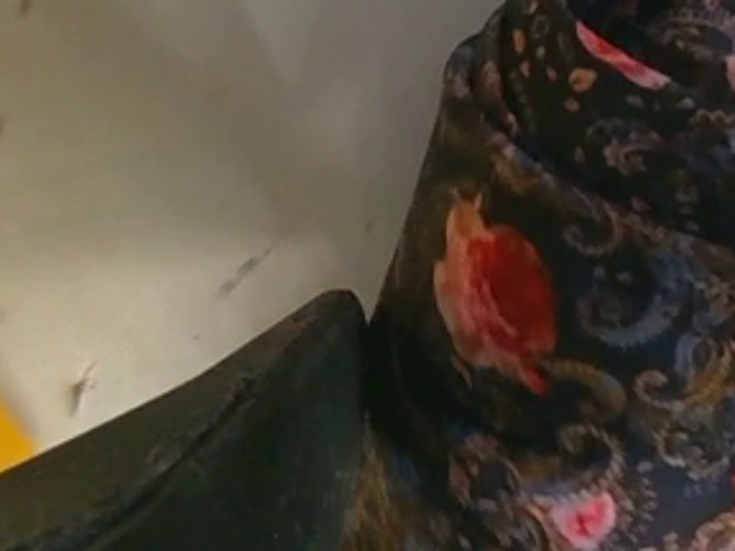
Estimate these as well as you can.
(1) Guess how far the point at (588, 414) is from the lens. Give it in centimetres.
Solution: about 12.8 cm
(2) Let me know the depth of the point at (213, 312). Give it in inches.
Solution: about 6.8 in
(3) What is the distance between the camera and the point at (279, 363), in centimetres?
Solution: about 12.3 cm
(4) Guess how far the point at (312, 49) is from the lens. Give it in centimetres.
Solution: about 15.2 cm
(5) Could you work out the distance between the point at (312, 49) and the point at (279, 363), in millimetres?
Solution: about 49 mm
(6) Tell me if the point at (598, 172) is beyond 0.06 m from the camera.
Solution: yep
